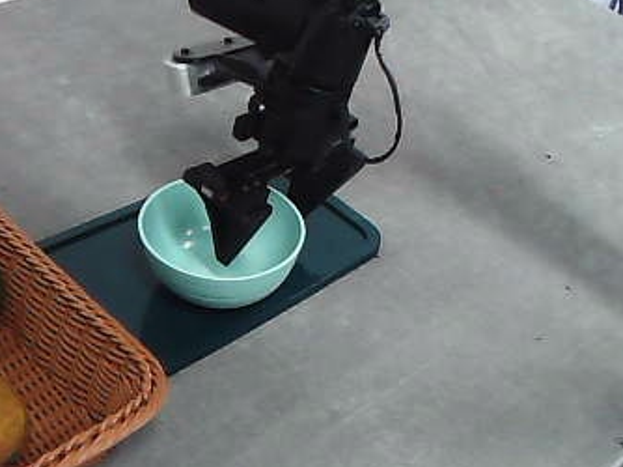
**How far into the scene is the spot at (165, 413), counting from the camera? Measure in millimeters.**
about 565 mm

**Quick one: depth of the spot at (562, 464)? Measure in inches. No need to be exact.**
about 22 in

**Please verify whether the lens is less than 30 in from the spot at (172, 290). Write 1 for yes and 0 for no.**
1

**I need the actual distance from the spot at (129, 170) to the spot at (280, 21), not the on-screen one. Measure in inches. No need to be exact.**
about 11 in

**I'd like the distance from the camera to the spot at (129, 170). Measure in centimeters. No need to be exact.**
about 77 cm

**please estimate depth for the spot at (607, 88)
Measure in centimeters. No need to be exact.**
about 99 cm

